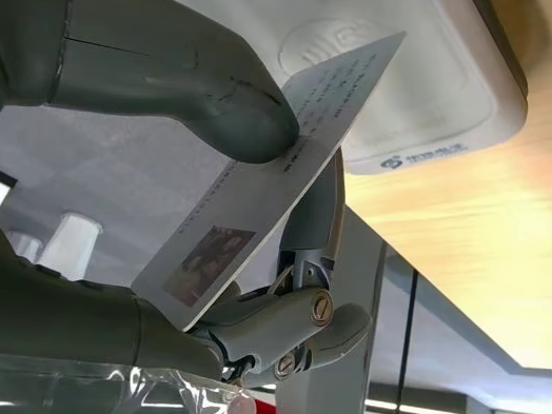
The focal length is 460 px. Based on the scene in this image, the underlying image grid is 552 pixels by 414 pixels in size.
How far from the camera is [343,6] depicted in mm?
127

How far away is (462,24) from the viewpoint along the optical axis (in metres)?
0.125

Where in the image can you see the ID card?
(271,177)

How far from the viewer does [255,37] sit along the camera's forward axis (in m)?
0.145

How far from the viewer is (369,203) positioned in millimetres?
275

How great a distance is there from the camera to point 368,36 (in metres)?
0.133

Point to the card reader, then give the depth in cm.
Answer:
(429,73), 13.9 cm

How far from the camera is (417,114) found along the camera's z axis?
0.508 feet
